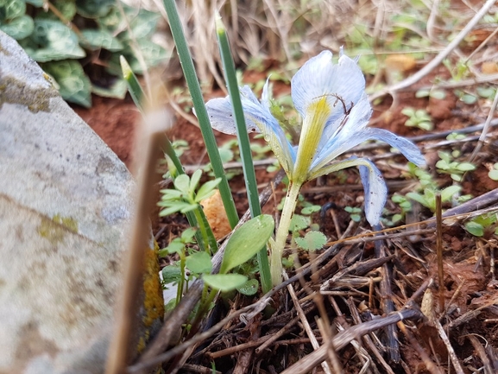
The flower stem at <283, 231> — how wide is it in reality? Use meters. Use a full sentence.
Width-wise, the flower stem at <283, 231> comes in at 0.003 m.
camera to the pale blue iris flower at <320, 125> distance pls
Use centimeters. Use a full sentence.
The pale blue iris flower at <320, 125> is at a depth of 16.6 cm.
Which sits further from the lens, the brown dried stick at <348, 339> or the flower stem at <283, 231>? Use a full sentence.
Of the flower stem at <283, 231> and the brown dried stick at <348, 339>, the one with the larger depth is the flower stem.
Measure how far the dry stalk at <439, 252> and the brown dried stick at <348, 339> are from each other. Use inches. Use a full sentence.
The straight-line distance between the dry stalk at <439, 252> and the brown dried stick at <348, 339> is 1.3 in.
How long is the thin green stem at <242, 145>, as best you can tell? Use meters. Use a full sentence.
Taking its longest dimension, the thin green stem at <242, 145> measures about 0.068 m.
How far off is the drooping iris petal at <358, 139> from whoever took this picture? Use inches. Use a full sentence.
Seen from the camera, the drooping iris petal at <358, 139> lies at a depth of 6.6 in.
